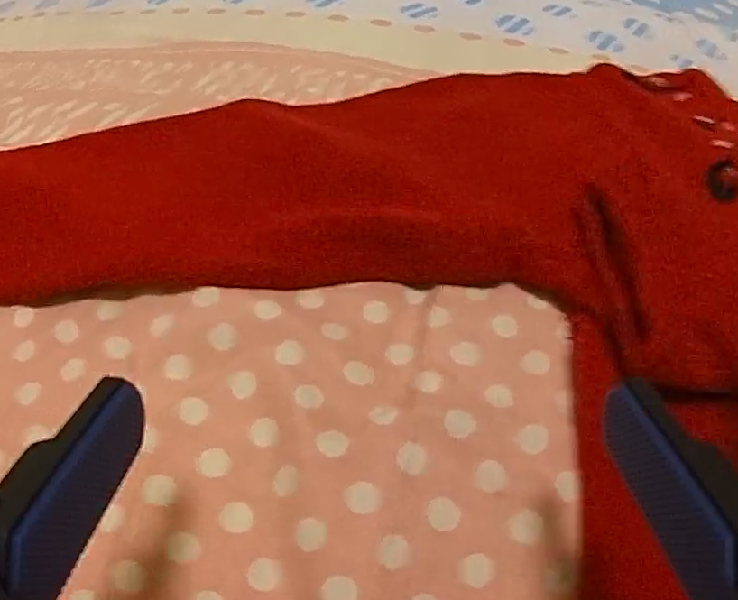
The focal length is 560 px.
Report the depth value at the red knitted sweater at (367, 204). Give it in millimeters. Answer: About 219 millimeters.
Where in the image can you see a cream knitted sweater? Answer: I can't answer that: there isn't a cream knitted sweater in the photo.
